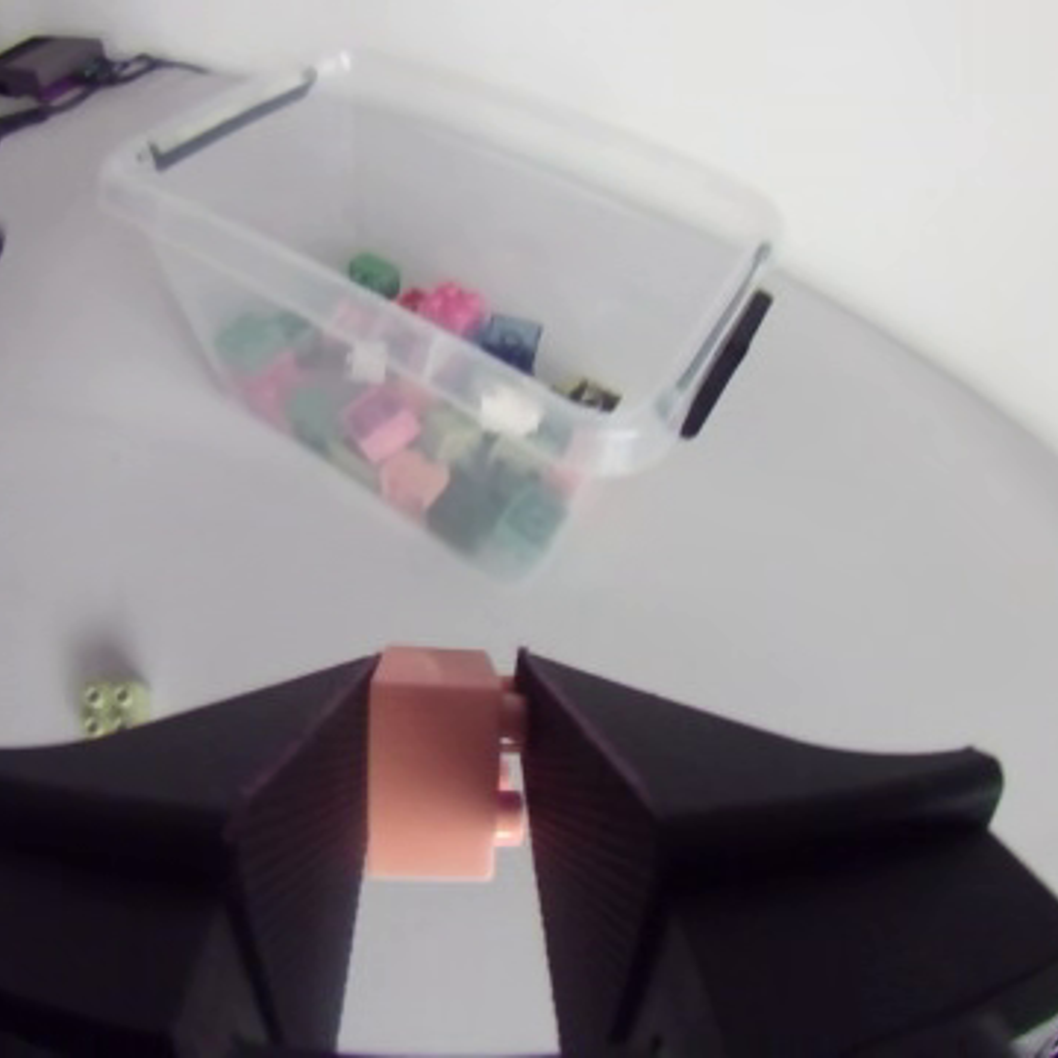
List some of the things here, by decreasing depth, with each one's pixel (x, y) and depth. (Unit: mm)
- teal toy block: [371, 271]; 433 mm
- clear plastic box: [480, 307]; 408 mm
- pink toy block: [459, 310]; 396 mm
- pink toy block: [265, 392]; 355 mm
- teal toy block: [312, 409]; 334 mm
- pink toy block: [409, 480]; 324 mm
- teal toy block: [251, 345]; 317 mm
- teal toy block: [468, 509]; 311 mm
- pink toy block: [377, 424]; 296 mm
- teal toy block: [533, 515]; 282 mm
- teal toy block: [512, 465]; 246 mm
- pink toy block: [442, 800]; 94 mm

